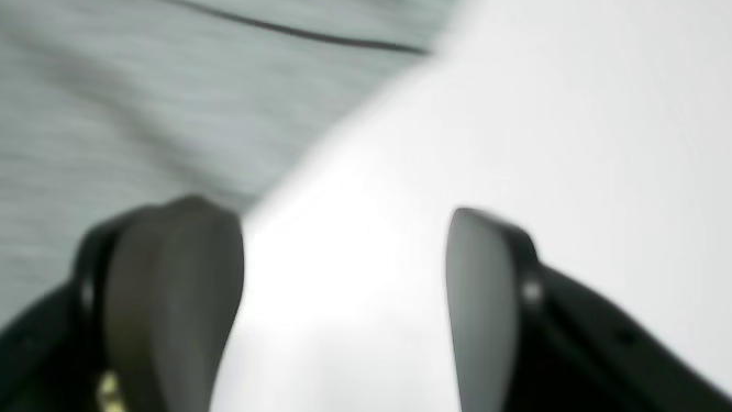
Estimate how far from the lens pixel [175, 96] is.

195 millimeters.

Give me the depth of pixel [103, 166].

186 millimeters.

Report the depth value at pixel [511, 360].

83 millimeters.

